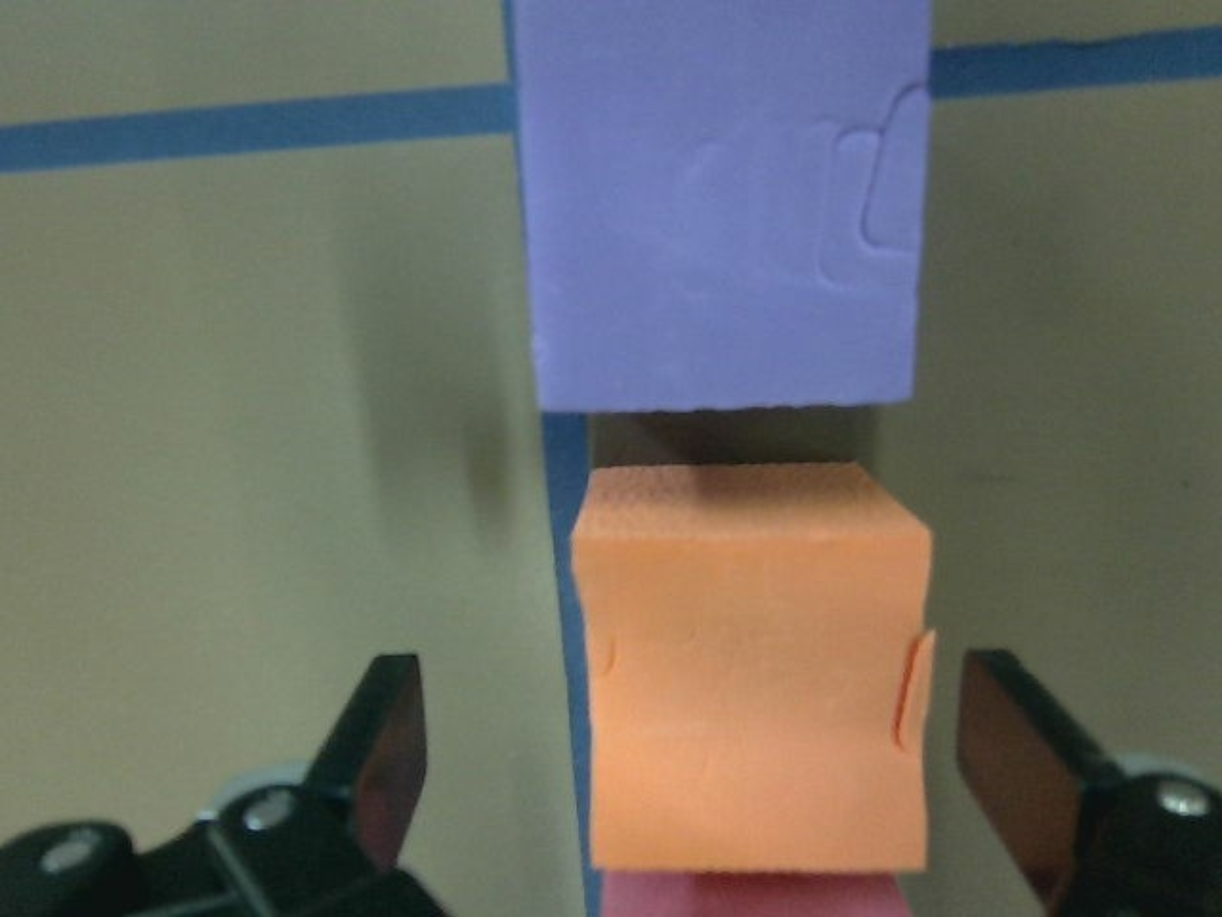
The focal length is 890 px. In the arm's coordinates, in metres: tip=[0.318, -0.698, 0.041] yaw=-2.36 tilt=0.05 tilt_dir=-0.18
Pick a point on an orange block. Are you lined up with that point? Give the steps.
Orange block: pixel (760, 648)
Going straight down, the gripper lands at: (690, 672)
Gap right in the picture: about 0.011 m
Gap up in the picture: about 0.009 m
Picture right, in the arm's axes = (cos(yaw), sin(yaw)) = (cos(-2.36), sin(-2.36)) = (-0.710, -0.704)
Picture up, in the arm's axes = (-sin(yaw), cos(yaw)) = (0.704, -0.710)
Move = gap right * picture right + gap up * picture up = 0.011 * (-0.710, -0.704) + 0.009 * (0.704, -0.710) = (-0.001, -0.014) m
Target = tip + move = (0.318, -0.698) + (-0.001, -0.014) = (0.317, -0.712) m
Distance to move = sqrt((-0.001)^2 + (-0.014)^2) = 0.014 m
Lined up (within 0.02 m)? 0.014 < 0.02, so yes
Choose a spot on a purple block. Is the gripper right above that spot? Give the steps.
Purple block: pixel (722, 151)
Going straight down, the gripper lands at: (690, 672)
Gap right in the picture: about 0.005 m
Gap up in the picture: about 0.086 m
Picture right, in the arm's axes = (cos(yaw), sin(yaw)) = (cos(-2.36), sin(-2.36)) = (-0.710, -0.704)
Picture up, in the arm's axes = (-sin(yaw), cos(yaw)) = (0.704, -0.710)
Move = gap right * picture right + gap up * picture up = 0.005 * (-0.710, -0.704) + 0.086 * (0.704, -0.710) = (0.057, -0.065) m
Target = tip + move = (0.318, -0.698) + (0.057, -0.065) = (0.375, -0.763) m
Distance to move = sqrt(0.057^2 + (-0.065)^2) = 0.086 m
Lined up (within 0.02 m)? 0.086 >= 0.02, so no
